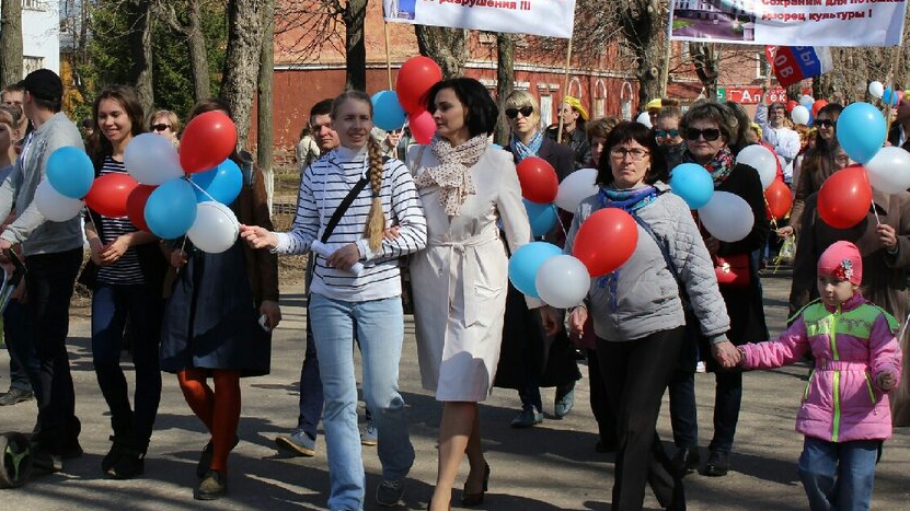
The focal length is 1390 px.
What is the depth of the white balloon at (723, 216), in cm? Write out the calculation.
Edge pixels: (707, 201), (748, 235)
True size ≈ 25.0 cm
Apparent size = √((748 − 707)² + (235 − 201)²) = 53 px
Depth = focal length × true size / apparent size = 1390 × 25.0 / 53 = 655.7 cm
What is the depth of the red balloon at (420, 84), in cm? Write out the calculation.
Edge pixels: (432, 58), (403, 109)
True size ≈ 31.0 cm
Apparent size = √((432 − 403)² + (109 − 58)²) = 59 px
Depth = focal length × true size / apparent size = 1390 × 31.0 / 59 = 730.3 cm
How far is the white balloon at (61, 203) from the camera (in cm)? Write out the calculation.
Edge pixels: (36, 187), (80, 213)
True size ≈ 24.0 cm
Apparent size = √((80 − 36)² + (213 − 187)²) = 51 px
Depth = focal length × true size / apparent size = 1390 × 24.0 / 51 = 654.1 cm
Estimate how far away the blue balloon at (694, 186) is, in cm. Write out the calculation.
Edge pixels: (674, 167), (710, 199)
True size ≈ 22.4 cm
Apparent size = √((710 − 674)² + (199 − 167)²) = 48 px
Depth = focal length × true size / apparent size = 1390 × 22.4 / 48 = 648.7 cm
